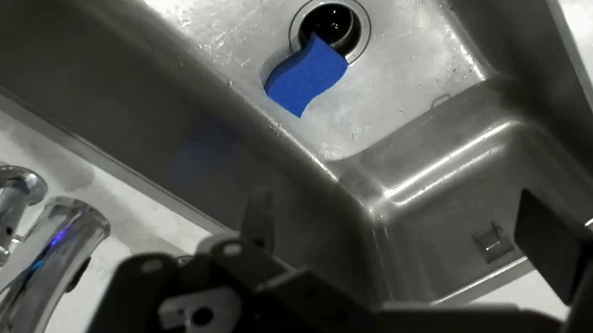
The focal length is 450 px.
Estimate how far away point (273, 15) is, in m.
0.62
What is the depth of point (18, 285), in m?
0.29
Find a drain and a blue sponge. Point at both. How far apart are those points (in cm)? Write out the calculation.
Drain: pixel (332, 17), depth ≈ 63.5 cm
Blue sponge: pixel (313, 69), depth ≈ 64.9 cm
Offset in the image plane ≈ 7.6 cm
Depth offset = 64.9 - 63.5 = 1.4 cm
Total distance = √(offset in the image plane² + depth offset²) = √(7.6² + 1.4²) = 7.7 cm
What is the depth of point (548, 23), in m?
0.43
